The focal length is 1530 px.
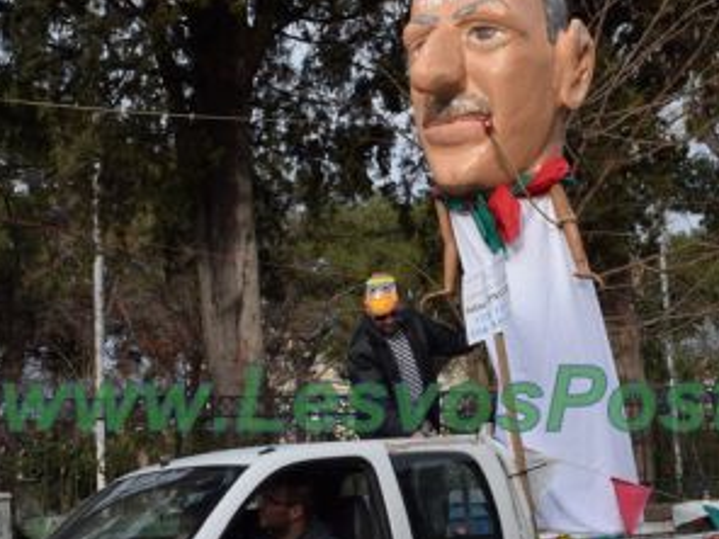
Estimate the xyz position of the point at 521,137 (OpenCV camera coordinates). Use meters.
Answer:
(1.09, -0.89, 10.27)

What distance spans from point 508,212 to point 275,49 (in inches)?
315

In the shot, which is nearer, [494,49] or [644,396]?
[494,49]

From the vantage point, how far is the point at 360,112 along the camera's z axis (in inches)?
685

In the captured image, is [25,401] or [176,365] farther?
[176,365]

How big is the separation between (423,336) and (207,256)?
7675 mm

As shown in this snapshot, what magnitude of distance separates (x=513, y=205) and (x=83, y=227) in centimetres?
741

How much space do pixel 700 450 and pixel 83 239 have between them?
7112mm

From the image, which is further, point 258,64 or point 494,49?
point 258,64

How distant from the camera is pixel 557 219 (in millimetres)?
10193

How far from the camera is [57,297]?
31066 millimetres

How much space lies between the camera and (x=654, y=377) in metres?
17.3

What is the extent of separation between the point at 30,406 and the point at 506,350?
4809mm

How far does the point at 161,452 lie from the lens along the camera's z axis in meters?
13.1

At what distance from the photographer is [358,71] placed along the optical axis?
1726cm

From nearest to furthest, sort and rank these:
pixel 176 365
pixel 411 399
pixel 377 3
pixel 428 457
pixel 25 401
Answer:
1. pixel 428 457
2. pixel 411 399
3. pixel 25 401
4. pixel 377 3
5. pixel 176 365

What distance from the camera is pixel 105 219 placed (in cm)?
1612

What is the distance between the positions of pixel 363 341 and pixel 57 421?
468 cm

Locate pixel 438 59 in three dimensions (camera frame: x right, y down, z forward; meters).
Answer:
(0.53, -1.41, 10.29)

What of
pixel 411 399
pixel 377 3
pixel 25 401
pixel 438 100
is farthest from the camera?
pixel 377 3

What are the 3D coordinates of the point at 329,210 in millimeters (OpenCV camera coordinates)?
(-368, -730, 18884)

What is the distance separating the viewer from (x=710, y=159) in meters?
25.8

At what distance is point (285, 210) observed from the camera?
19.6 meters
